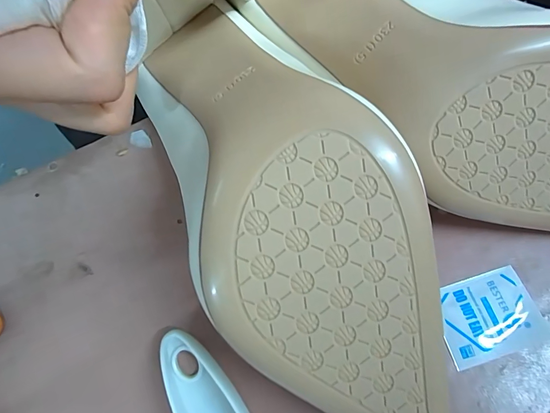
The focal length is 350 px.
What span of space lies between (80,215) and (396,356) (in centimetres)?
16.0

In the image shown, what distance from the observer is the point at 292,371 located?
0.340 feet

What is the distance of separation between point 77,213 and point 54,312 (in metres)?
0.05

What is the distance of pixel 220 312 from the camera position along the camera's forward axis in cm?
9.9

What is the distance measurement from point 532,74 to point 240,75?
3.69 inches

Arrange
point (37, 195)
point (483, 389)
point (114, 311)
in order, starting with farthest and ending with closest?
point (37, 195) → point (114, 311) → point (483, 389)

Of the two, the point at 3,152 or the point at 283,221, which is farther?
the point at 3,152

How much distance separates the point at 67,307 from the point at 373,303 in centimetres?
14.0

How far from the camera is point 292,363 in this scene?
10.2 centimetres

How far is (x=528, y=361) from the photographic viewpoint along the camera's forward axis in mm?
144

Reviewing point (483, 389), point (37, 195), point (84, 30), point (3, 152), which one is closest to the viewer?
point (84, 30)

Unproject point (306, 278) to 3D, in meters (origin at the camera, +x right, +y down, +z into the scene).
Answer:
(0.009, 0.020, 0.099)

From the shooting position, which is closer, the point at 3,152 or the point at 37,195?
the point at 37,195

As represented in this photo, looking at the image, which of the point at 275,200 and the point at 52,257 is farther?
the point at 52,257

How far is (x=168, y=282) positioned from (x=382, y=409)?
10.7 centimetres

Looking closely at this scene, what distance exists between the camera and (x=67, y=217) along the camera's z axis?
18.1 cm

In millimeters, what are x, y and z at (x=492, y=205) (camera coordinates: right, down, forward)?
(84, 0, 128)

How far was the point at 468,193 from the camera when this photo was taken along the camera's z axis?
0.12 metres

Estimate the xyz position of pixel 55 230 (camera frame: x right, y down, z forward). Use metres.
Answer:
(-0.107, 0.012, 0.180)

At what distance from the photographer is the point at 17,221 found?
0.18 metres

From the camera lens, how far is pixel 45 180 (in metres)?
0.19

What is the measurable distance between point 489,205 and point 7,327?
0.695ft

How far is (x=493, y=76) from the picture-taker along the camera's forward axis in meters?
0.10
